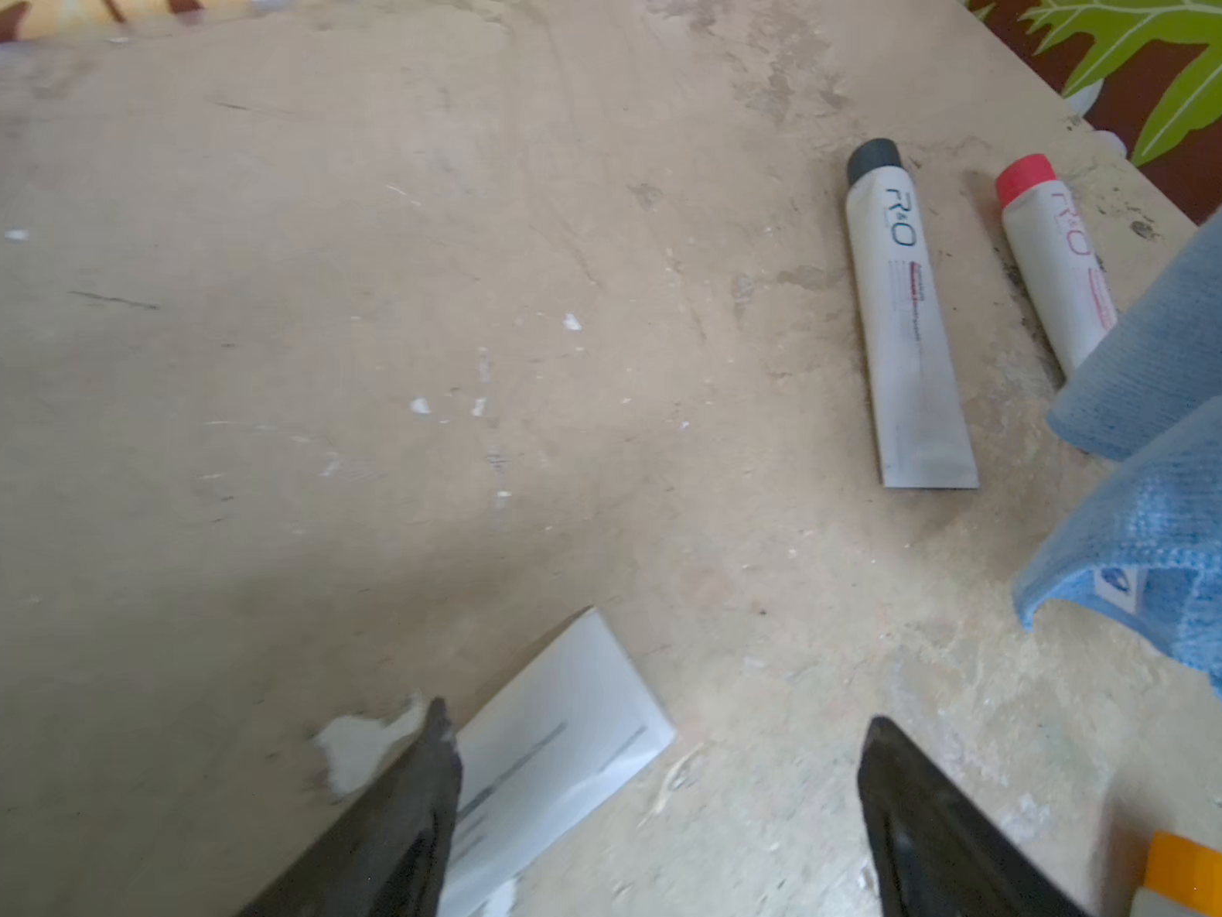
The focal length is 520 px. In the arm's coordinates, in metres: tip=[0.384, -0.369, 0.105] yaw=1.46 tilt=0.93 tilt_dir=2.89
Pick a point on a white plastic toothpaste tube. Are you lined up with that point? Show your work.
White plastic toothpaste tube: at (913, 375)
Going straight down, the gripper lands at: (621, 737)
Error right in the picture ≈ 0.129 m
Error up in the picture ≈ 0.138 m
Picture right, in the arm's axes = (cos(yaw), sin(yaw)) = (cos(1.46), sin(1.46)) = (0.111, 0.994)
Picture up, in the arm's axes = (-sin(yaw), cos(yaw)) = (-0.994, 0.111)
Move = error right × picture right + error up × picture up = 0.129 × (0.111, 0.994) + 0.138 × (-0.994, 0.111) = (-0.123, 0.144) m
Goal = tip + move = (0.384, -0.369) + (-0.123, 0.144) = (0.261, -0.225) m
Distance to move = √((-0.123)² + 0.144²) = 0.189 m
Lined up (within 0.02 m)? 0.189 ≥ 0.02, so no
